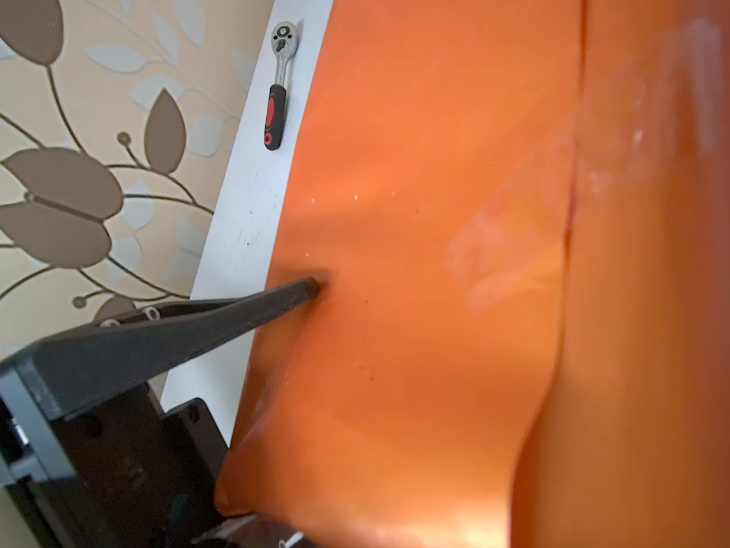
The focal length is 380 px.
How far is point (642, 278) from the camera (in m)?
0.054
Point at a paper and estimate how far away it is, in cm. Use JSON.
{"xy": [435, 285], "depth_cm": 7.9}
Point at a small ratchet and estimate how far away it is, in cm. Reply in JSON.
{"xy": [280, 82], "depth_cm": 42.2}
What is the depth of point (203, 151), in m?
0.621
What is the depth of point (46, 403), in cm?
10.3
